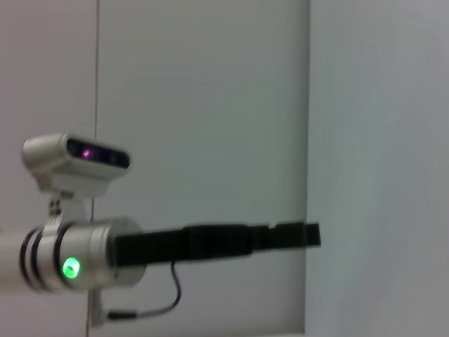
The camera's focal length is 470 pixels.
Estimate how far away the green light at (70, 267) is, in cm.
33.6
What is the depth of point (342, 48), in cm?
71.2
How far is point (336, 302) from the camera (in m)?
0.723
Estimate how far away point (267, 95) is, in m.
0.757
